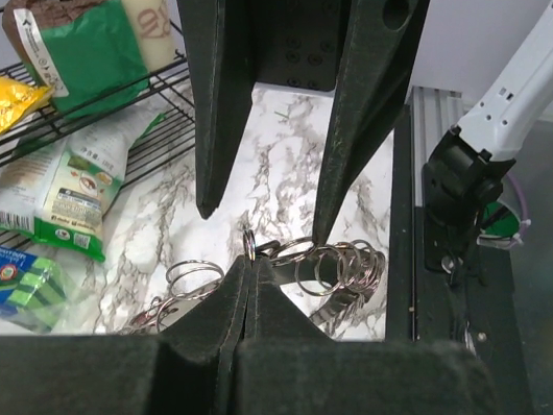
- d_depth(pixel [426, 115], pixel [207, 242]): 18.7 cm
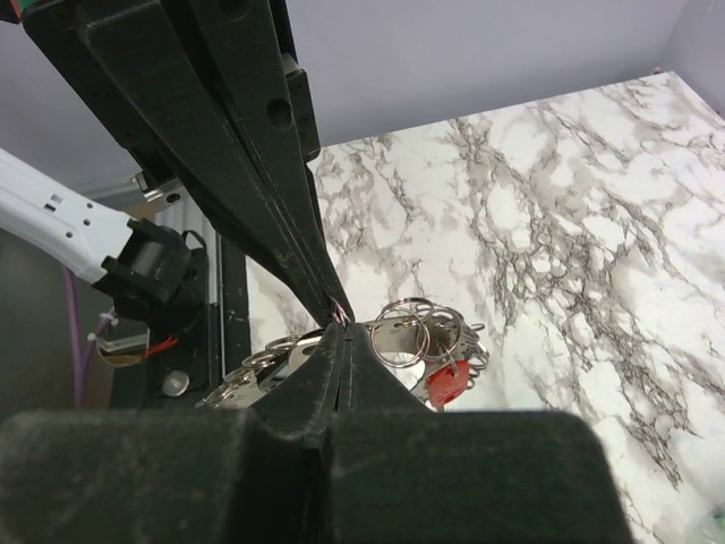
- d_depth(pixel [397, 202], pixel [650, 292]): 11.5 cm
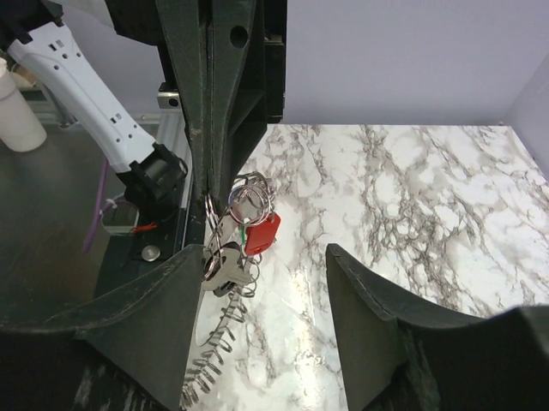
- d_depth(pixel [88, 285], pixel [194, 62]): 38.0 cm
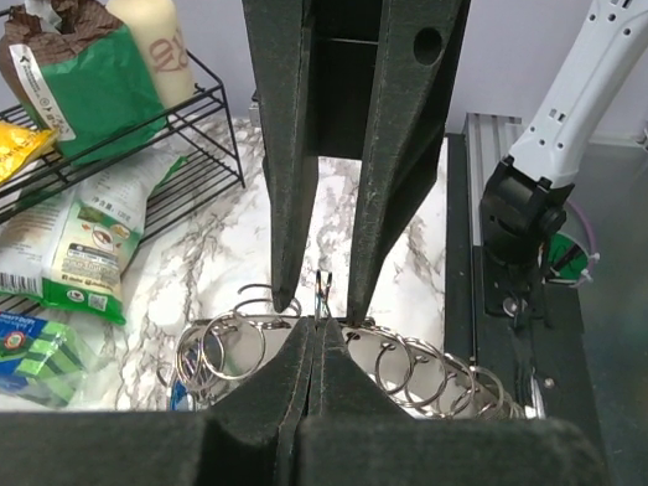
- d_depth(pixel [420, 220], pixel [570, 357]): 15.1 cm
